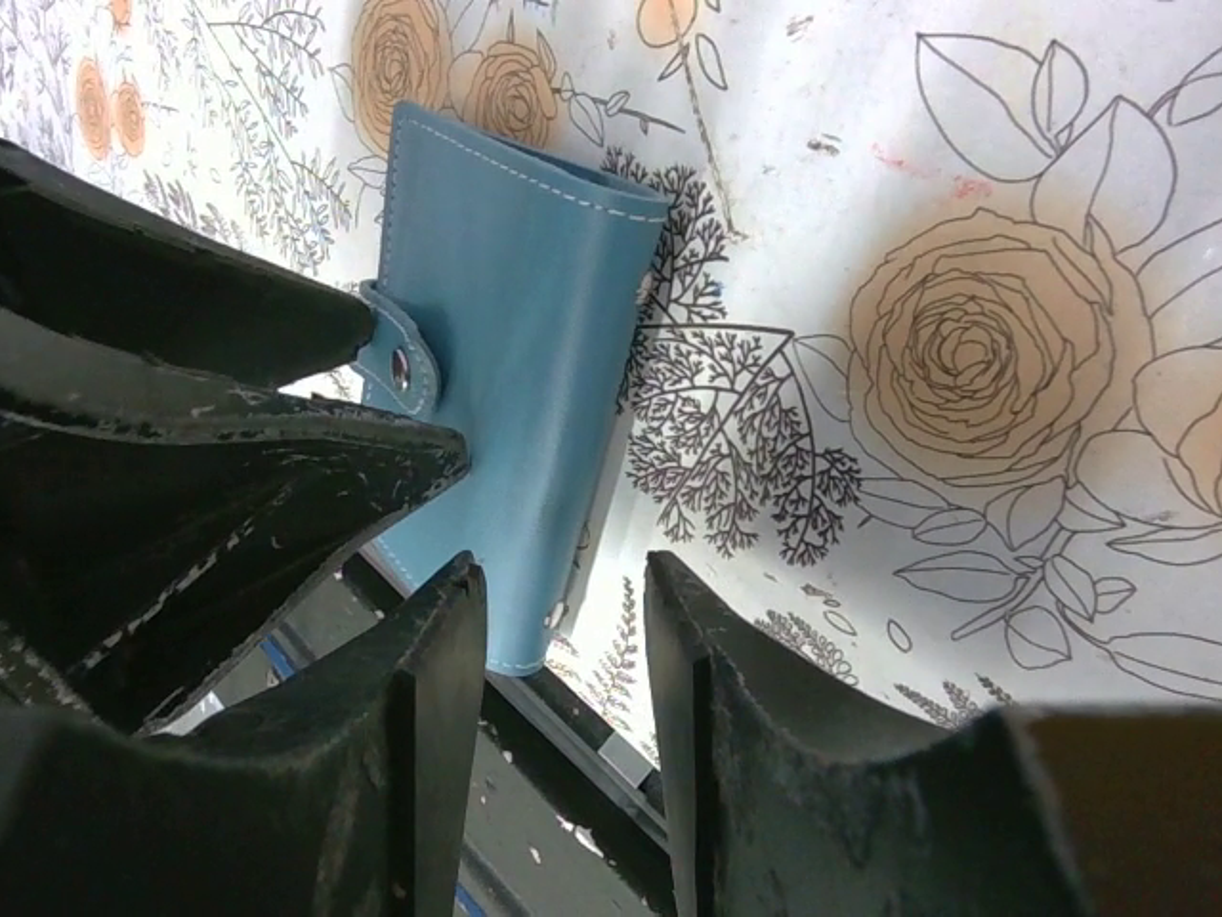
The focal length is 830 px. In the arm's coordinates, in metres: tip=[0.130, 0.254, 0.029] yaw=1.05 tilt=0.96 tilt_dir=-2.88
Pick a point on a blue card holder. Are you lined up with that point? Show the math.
Blue card holder: at (518, 234)
Spot straight below the gripper: (653, 536)
Gap right in the image ≈ -0.018 m
Gap up in the image ≈ 0.059 m
Image right, in the arm's axes = (cos(yaw), sin(yaw)) = (cos(1.05), sin(1.05)) = (0.498, 0.867)
Image up, in the arm's axes = (-sin(yaw), cos(yaw)) = (-0.867, 0.498)
Move = gap right * image right + gap up * image up = -0.018 * (0.498, 0.867) + 0.059 * (-0.867, 0.498) = (-0.060, 0.014) m
Target = tip + move = (0.130, 0.254) + (-0.060, 0.014) = (0.070, 0.268) m
Length of the move = sqrt((-0.060)^2 + 0.014^2) = 0.062 m
Lined up (within 0.02 m)? 0.062 >= 0.02, so no
